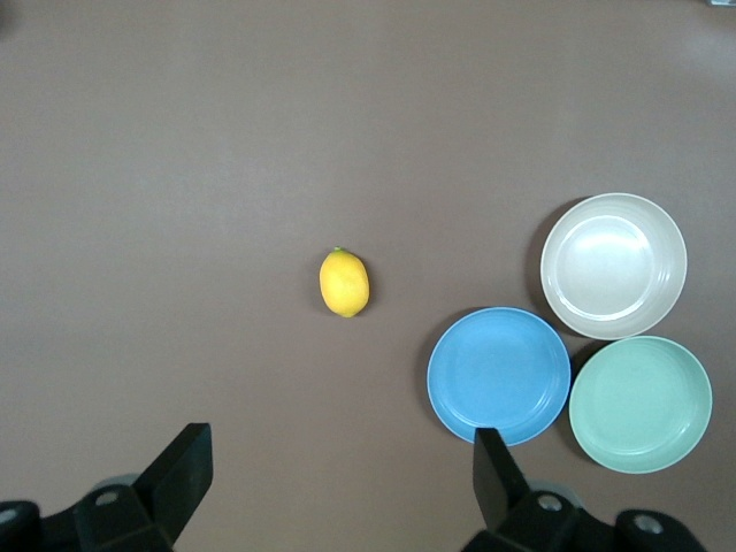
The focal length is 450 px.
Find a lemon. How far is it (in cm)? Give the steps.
Location: (343, 276)
Opposite edges: (344, 250), (344, 316)
Span in the image = 316 − 250 = 66 px
Real span ≈ 8.6 cm
Distance from the camera = focal length × real span ÷ span in the image = 450 × 8.6 ÷ 66 = 58.6 cm
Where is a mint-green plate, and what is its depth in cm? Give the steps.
Location: (639, 397)
Opposite edges: (569, 404), (711, 404)
Span in the image = 711 − 569 = 142 px
Real span ≈ 19.6 cm
Distance from the camera = focal length × real span ÷ span in the image = 450 × 19.6 ÷ 142 = 62.1 cm
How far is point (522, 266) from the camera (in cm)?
62.0
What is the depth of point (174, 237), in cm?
61.8
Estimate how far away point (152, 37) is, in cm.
59.3
